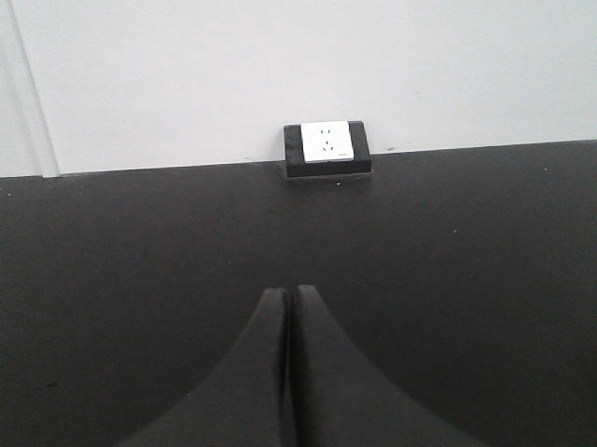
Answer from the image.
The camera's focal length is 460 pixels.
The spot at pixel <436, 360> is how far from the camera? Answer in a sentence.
The distance between the lens and the spot at pixel <436, 360> is 41.0 centimetres.
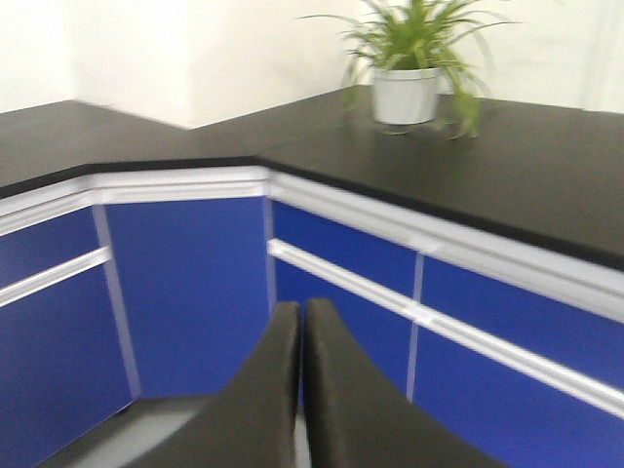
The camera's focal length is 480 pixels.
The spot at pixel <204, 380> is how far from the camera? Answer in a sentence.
The distance between the lens and the spot at pixel <204, 380> is 129.3 centimetres.
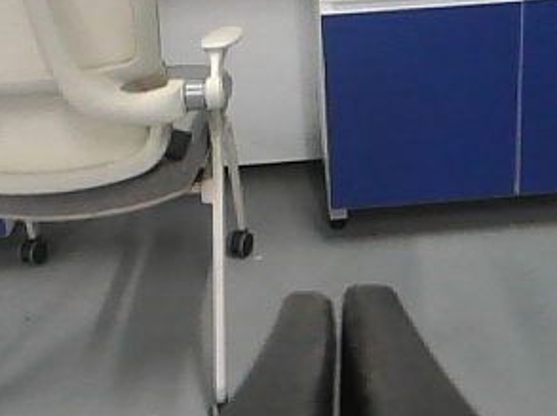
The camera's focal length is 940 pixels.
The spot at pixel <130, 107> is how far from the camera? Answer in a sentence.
The distance between the lens and the spot at pixel <130, 107> is 128.6 centimetres.
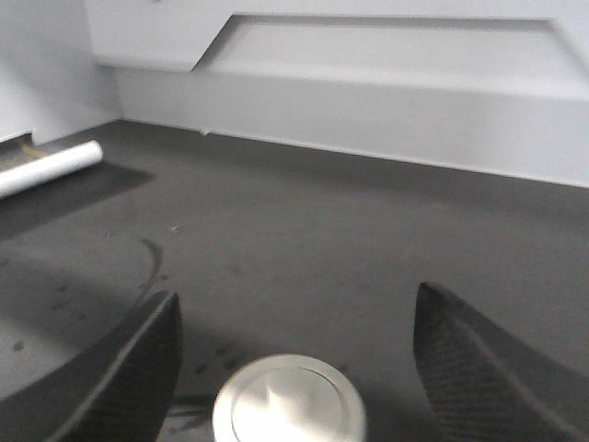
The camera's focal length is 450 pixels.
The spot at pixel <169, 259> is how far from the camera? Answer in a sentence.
The distance between the lens and the spot at pixel <169, 259> is 53.5 centimetres.
